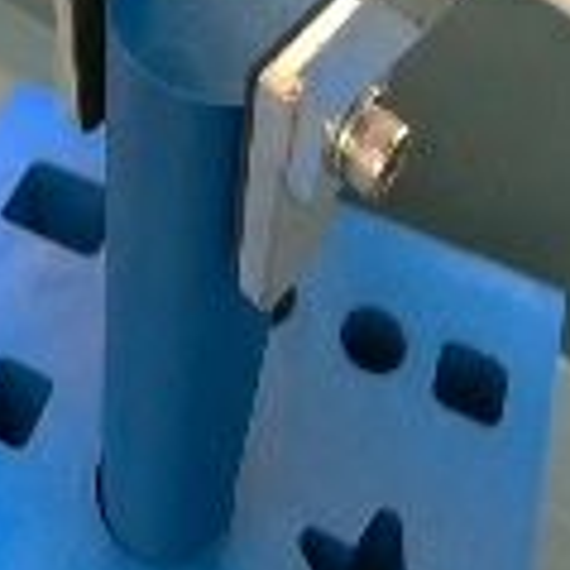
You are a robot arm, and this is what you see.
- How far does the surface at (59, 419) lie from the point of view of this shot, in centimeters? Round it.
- 23 centimeters
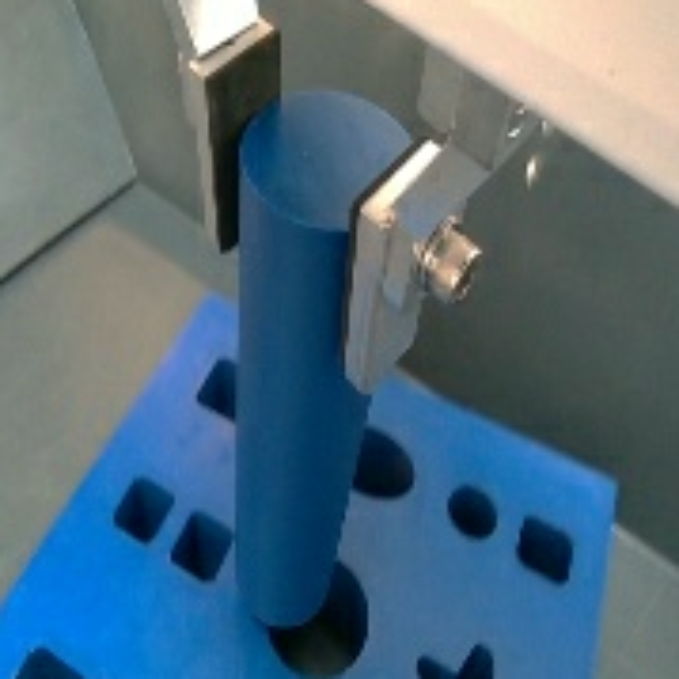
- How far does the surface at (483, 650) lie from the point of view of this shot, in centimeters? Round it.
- 24 centimeters
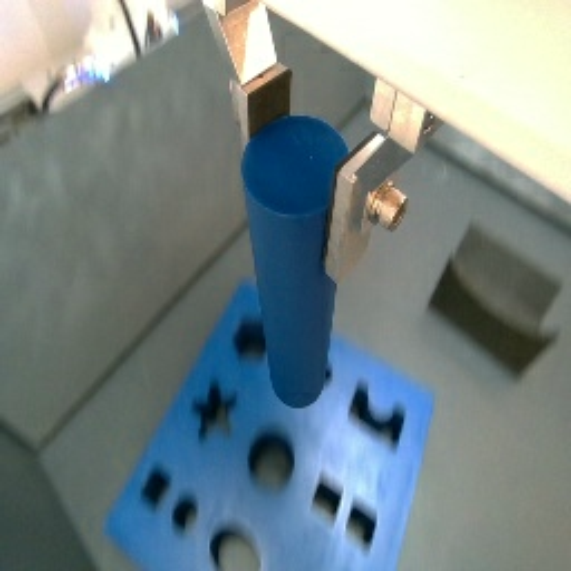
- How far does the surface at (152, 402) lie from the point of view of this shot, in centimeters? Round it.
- 40 centimeters
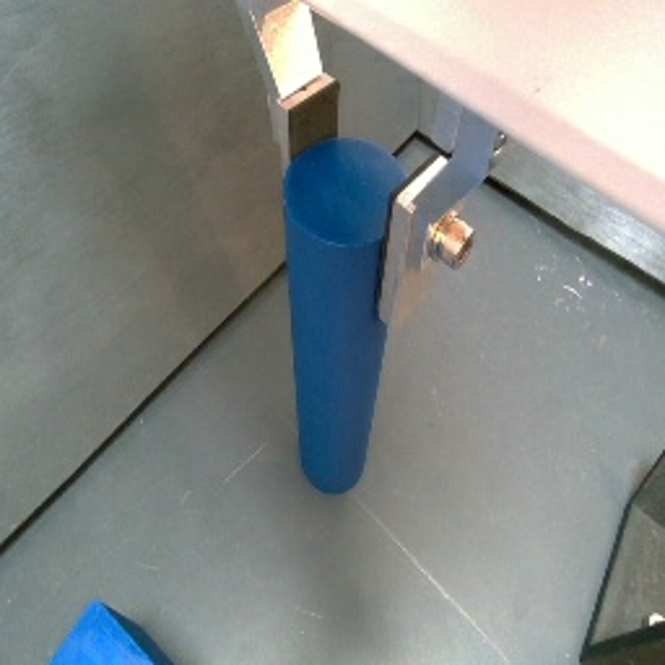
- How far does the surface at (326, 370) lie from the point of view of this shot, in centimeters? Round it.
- 17 centimeters
